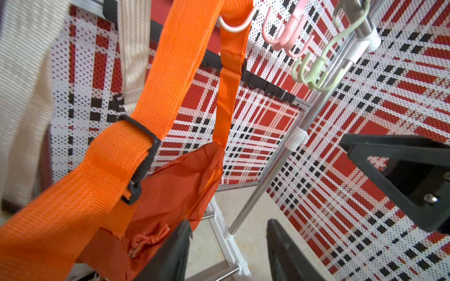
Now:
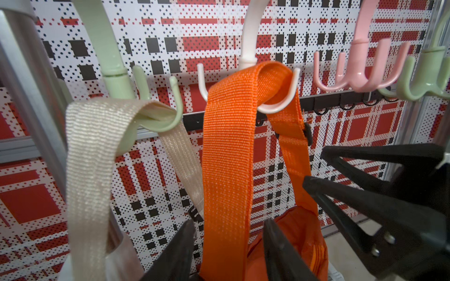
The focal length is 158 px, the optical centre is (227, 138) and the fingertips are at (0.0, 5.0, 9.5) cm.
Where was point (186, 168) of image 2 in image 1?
[133, 42]
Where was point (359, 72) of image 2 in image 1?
[287, 37]
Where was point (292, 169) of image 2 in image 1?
[222, 102]
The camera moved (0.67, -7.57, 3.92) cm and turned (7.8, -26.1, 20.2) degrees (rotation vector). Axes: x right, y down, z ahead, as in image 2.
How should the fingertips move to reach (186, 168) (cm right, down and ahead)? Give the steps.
Same point in image 1: (133, 42)
Lens distortion: small, but non-square pixels can throw off triangulation
Estimated depth ≈ 16.0 cm
Right of the camera ≈ -4.1 cm
Down from the camera ≈ 2.8 cm
From the fingertips = (right, down, depth) - fingertips = (-4.1, 2.8, 16.0) - (0.0, 5.0, 9.5) = (-4.1, -2.2, 6.5) cm
Between the fingers? no
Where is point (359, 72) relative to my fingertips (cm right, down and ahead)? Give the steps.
Same point in image 1: (287, 37)
Lens distortion: small
Corrected for the turn = (287, 37) rotated by (-7.8, 26.1, -20.2) degrees = (332, 14)
Shift in y = 14 - 72 = -58 px
Pixels from centre = 14 - 138 = -124 px
Depth = (focal length · move down - pixels from centre · move ahead) / shift = (158 · (-7.57) - (-124) · 3.92) / (-58) = (-1196.06 - (-486.08)) / (-58) = -709.98 / (-58) = 12.2 cm
Right of the camera ≈ 10.2 cm
Down from the camera ≈ -4.9 cm
From the fingertips = (right, down, depth) - fingertips = (10.2, -4.9, 12.2) - (0.0, 5.0, 9.5) = (10.2, -9.9, 2.7) cm
Between the fingers? no
